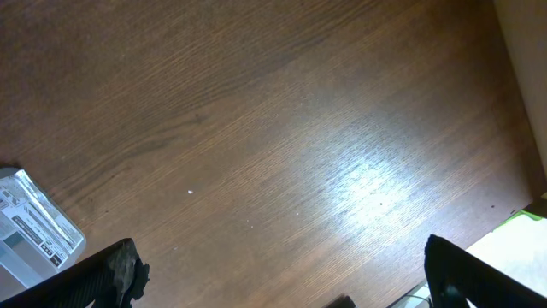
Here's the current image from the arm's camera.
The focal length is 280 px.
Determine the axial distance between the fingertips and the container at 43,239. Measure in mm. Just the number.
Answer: 115
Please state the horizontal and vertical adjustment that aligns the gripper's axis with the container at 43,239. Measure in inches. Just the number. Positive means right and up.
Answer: -7.9, -3.9
